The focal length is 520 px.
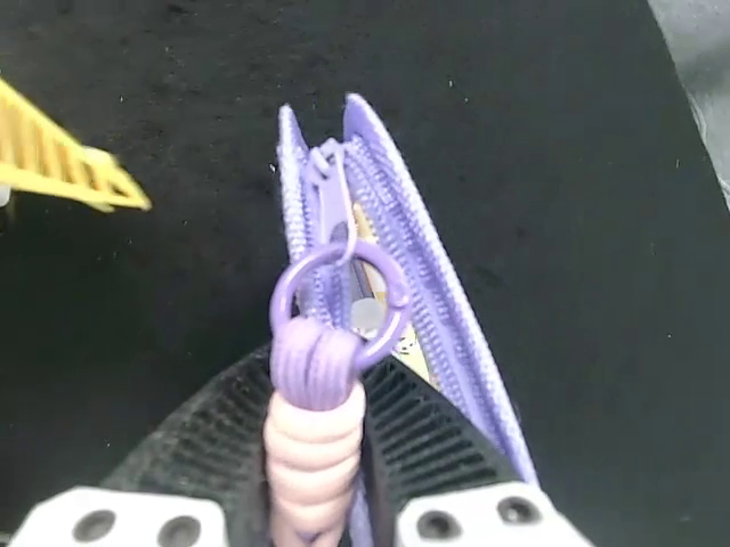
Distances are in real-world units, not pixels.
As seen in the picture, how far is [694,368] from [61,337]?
16.16 inches

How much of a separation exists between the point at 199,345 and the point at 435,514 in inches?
8.43

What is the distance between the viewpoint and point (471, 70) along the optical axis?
0.36m

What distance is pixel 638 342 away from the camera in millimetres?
365

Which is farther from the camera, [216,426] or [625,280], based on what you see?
[625,280]

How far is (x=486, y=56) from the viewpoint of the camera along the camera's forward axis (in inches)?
14.33

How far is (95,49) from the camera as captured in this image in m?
0.28

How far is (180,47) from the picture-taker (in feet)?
0.96

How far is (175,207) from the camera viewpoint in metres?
0.28

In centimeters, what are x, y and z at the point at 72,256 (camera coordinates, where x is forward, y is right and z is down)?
(25.7, -14.1, -0.5)

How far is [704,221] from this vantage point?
15.93 inches

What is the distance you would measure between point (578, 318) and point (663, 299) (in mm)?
78

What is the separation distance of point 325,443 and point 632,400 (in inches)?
13.06

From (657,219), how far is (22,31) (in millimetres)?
425

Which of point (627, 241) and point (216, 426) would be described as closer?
point (216, 426)

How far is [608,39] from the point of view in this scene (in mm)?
405

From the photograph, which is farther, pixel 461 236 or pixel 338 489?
pixel 461 236

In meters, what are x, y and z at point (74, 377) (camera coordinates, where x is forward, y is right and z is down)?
(0.251, -0.136, 0.053)

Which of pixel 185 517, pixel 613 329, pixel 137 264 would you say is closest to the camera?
pixel 185 517

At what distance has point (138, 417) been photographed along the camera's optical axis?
0.26m

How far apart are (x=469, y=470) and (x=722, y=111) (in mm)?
606

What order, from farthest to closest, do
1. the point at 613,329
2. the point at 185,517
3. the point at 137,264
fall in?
the point at 613,329 > the point at 137,264 > the point at 185,517

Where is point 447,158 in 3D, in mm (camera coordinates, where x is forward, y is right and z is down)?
(340, 59, -71)
